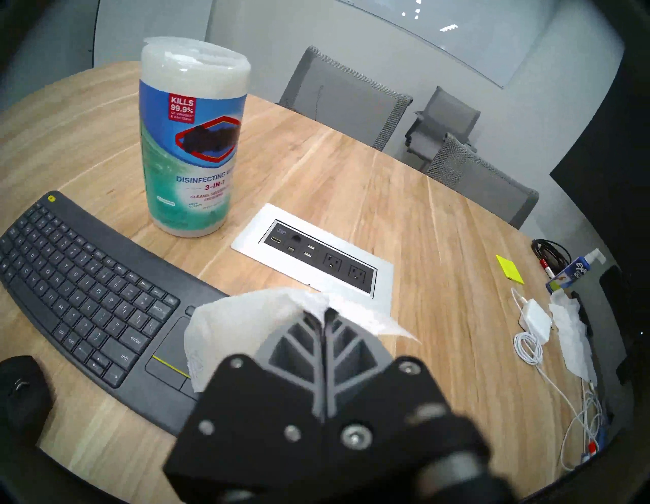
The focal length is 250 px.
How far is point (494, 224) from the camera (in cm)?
77.7
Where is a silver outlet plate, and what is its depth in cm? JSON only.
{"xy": [249, 242], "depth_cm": 34.9}
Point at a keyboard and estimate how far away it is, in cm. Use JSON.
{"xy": [113, 307], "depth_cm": 21.1}
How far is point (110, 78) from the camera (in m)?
0.54
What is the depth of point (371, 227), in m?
0.48
